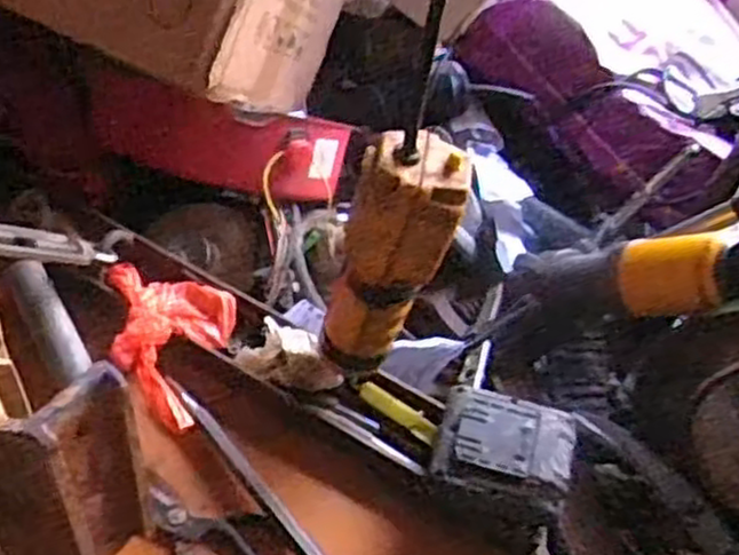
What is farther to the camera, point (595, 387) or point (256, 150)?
point (595, 387)

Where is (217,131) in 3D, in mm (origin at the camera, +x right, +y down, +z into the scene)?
(-134, -129, 750)

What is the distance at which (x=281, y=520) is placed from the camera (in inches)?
23.43

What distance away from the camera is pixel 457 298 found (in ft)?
3.097

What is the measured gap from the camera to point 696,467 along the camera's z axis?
851 mm

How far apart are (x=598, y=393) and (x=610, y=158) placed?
26.3 centimetres

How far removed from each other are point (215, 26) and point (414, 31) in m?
0.418

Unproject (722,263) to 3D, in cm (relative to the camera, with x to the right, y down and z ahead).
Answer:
(28.6, -1.1, 71.5)

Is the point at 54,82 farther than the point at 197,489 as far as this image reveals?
Yes

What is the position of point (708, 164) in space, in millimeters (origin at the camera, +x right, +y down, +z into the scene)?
(368, -123, 958)

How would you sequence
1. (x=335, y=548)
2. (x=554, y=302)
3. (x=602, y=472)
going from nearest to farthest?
(x=335, y=548), (x=602, y=472), (x=554, y=302)

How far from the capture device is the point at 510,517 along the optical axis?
59.5 cm

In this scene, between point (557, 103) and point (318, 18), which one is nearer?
point (318, 18)

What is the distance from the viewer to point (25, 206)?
2.402ft

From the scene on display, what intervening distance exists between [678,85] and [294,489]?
2.261 ft

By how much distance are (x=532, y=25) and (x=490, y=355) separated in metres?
0.390

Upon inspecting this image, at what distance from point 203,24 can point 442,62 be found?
0.402 meters

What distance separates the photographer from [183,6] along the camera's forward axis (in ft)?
2.212

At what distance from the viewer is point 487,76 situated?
3.392ft

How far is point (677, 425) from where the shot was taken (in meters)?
0.850

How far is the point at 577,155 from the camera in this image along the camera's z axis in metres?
1.009

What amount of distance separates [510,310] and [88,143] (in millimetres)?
458

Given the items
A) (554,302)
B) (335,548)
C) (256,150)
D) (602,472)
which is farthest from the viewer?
(554,302)
